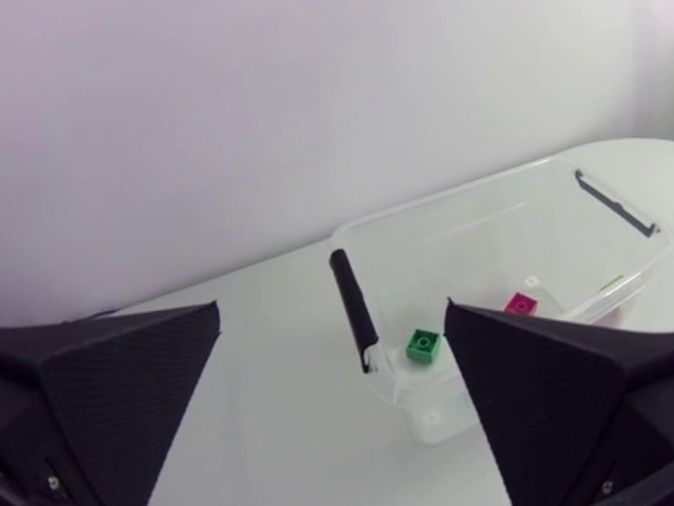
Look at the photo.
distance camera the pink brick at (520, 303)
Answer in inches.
15.6in
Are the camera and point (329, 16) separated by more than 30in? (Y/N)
N
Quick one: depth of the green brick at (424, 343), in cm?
39.9cm
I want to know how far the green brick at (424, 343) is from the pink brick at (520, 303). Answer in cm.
12.9cm
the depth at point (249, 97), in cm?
47.4cm
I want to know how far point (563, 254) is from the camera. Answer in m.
0.382m
